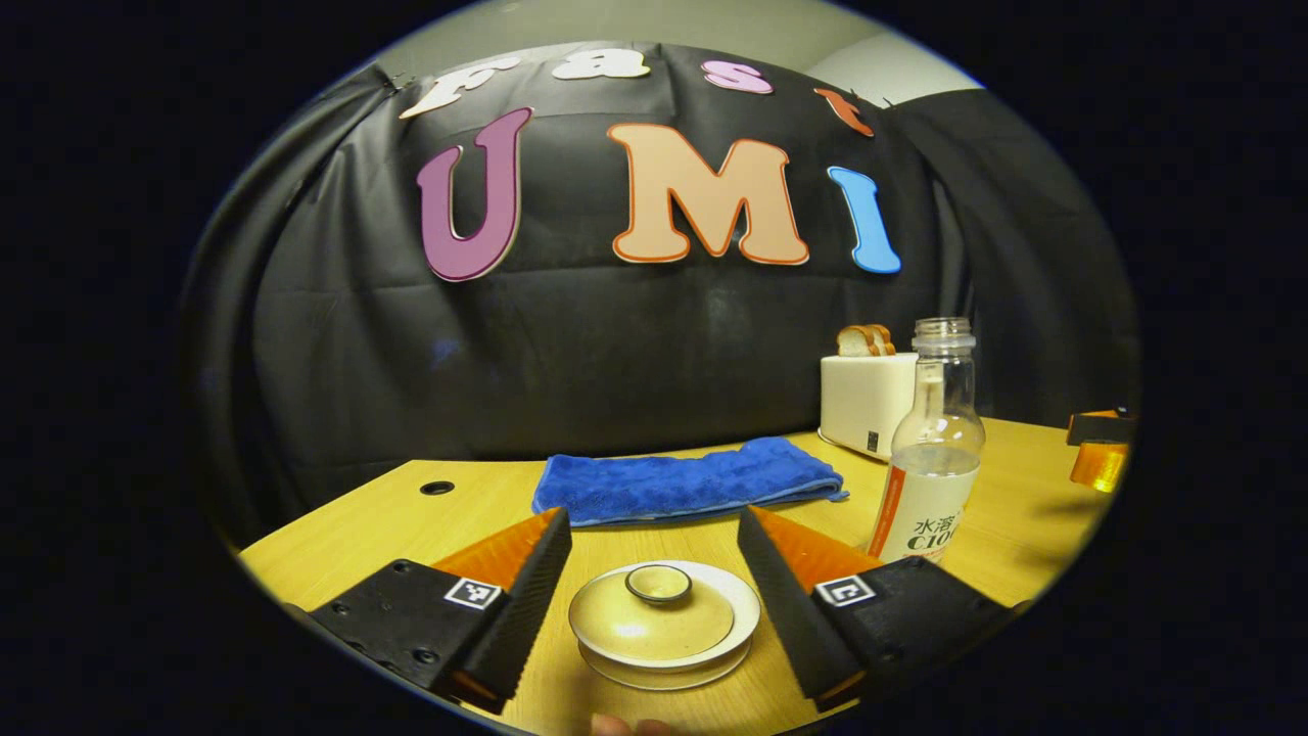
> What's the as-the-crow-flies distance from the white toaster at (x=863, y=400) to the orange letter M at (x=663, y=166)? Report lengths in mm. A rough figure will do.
497
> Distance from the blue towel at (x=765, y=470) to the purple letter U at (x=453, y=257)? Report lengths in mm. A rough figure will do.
543
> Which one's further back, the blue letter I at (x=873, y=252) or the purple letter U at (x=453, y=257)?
blue letter I
